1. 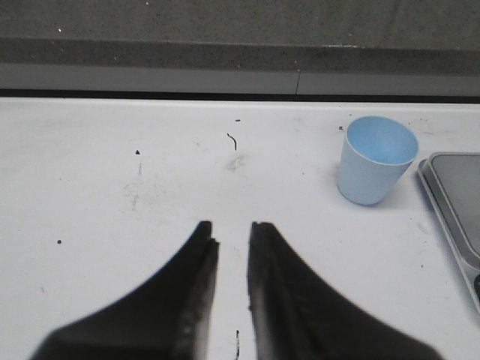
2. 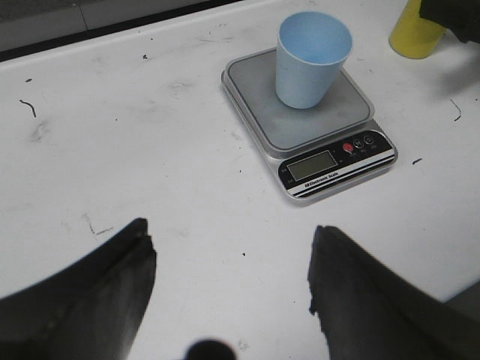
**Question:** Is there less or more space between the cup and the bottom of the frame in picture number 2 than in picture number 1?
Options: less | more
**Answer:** more

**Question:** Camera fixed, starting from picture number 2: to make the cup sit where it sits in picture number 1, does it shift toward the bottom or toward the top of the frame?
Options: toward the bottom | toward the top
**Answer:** toward the bottom

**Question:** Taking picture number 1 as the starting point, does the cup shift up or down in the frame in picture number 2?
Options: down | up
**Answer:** up

